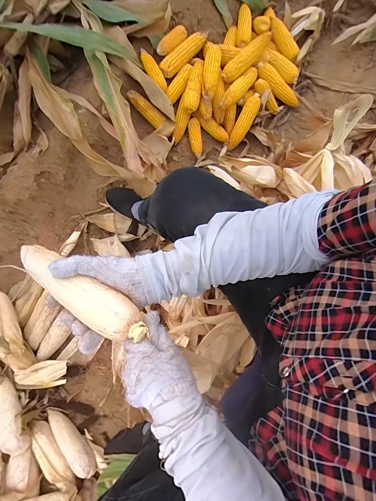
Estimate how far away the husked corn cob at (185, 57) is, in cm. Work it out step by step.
Edges: (162, 72), (205, 33)
Physical size ≈ 20.4 cm
Size in the image = √((205 − 162)² + (72 − 33)²) = 58 px
Focal length ≈ 260 px
Depth = focal length × physical size / size in the image = 260 × 20.4 / 58 = 91.4 cm
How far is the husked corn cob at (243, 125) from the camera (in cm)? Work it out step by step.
Edges: (257, 94), (230, 150)
Physical size ≈ 22.5 cm
Size in the image = √((257 − 230)² + (150 − 94)²) = 62 px
Depth = focal length × physical size / size in the image = 260 × 22.5 / 62 = 94.4 cm
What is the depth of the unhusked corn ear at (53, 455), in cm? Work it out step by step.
Edges: (33, 420), (71, 495)
Physical size ≈ 23.1 cm
Size in the image = √((71 − 33)² + (495 − 420)²) = 84 px
Depth = focal length × physical size / size in the image = 260 × 23.1 / 84 = 71.5 cm
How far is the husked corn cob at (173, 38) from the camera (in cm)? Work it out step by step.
Edges: (157, 53), (185, 28)
Physical size ≈ 13.1 cm
Size in the image = √((185 − 157)² + (53 − 28)²) = 38 px
Depth = focal length × physical size / size in the image = 260 × 13.1 / 38 = 89.6 cm
